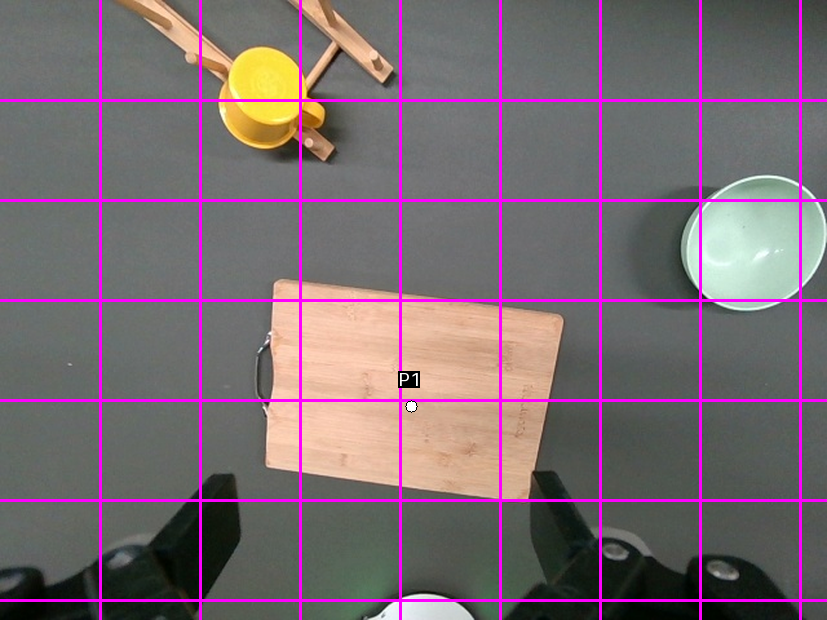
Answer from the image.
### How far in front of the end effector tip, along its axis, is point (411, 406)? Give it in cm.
about 42.3 centimetres

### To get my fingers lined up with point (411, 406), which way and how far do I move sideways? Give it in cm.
0.3 centimetres right

